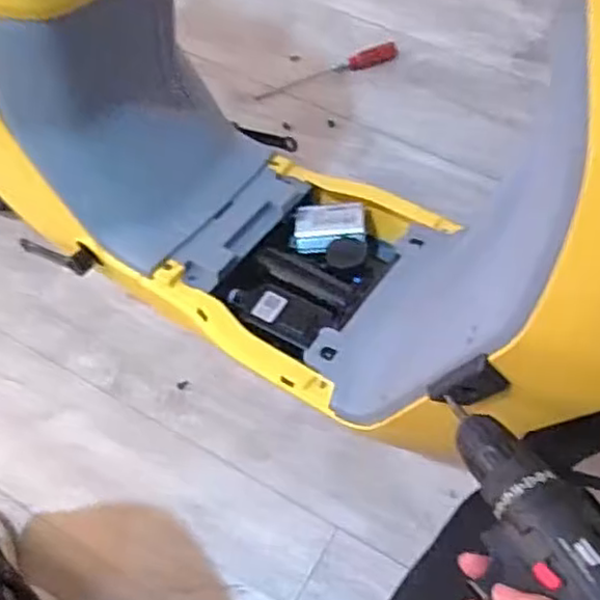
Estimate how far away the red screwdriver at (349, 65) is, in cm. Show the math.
Edge pixels: (254, 97), (399, 48)
Physical span across the line of sight ≈ 26.2 cm
Span in pixels = √((399 - 254)² + (97 - 48)²) = 153 px
Focal length ≈ 700 px
Depth = focal length · physical span / span in pixels = 700 · 26.2 / 153 = 119.9 cm
